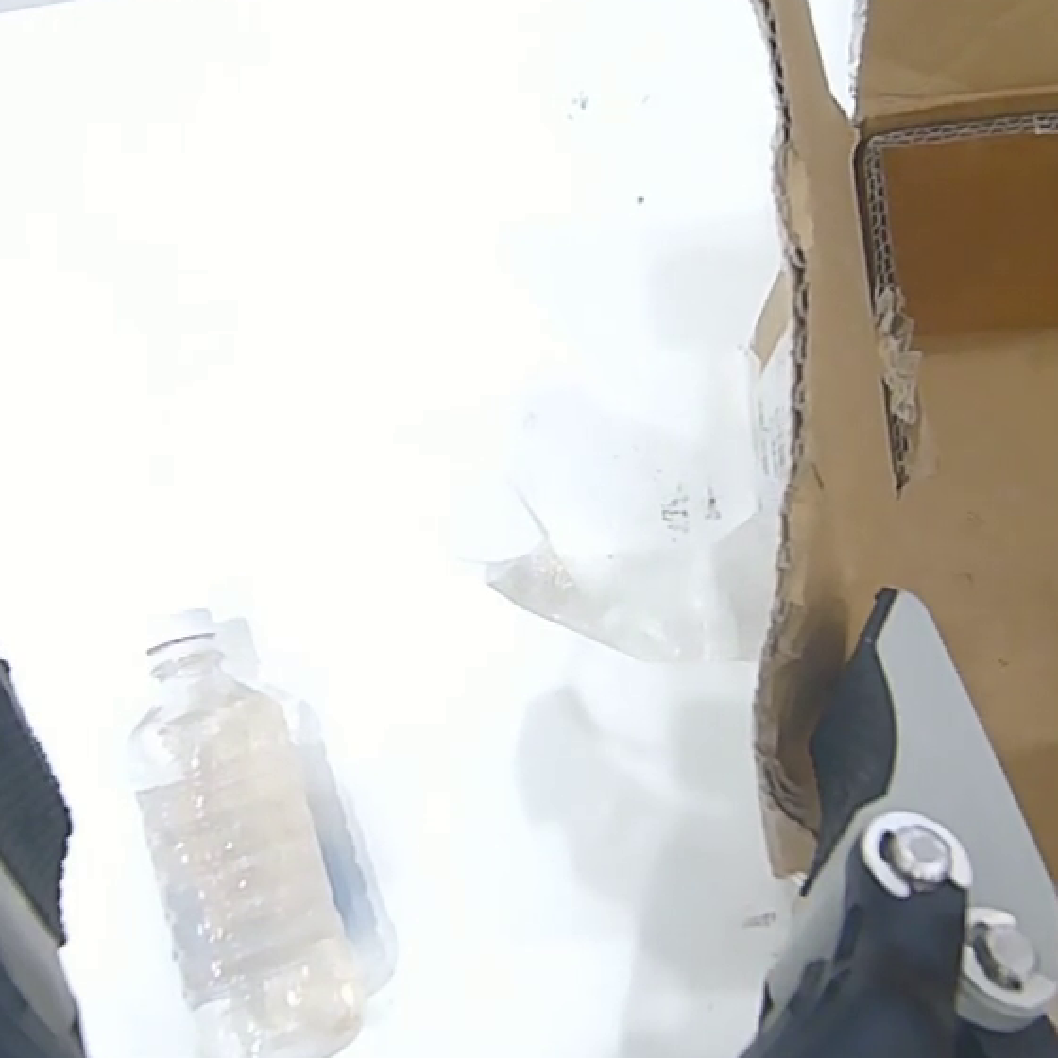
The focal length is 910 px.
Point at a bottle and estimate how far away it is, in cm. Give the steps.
Location: (269, 972)
Edge pixels: (154, 867), (312, 822)
Size in the image = sqrt((312 - 154)^2 + (867 - 822)^2) = 164 px
Physical size ≈ 6.3 cm
Distance from the camera = focal length * physical size / size in the image = 910 * 6.3 / 164 = 35.0 cm
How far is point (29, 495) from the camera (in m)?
0.435
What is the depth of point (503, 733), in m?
0.381
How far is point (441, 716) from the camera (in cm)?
38.6
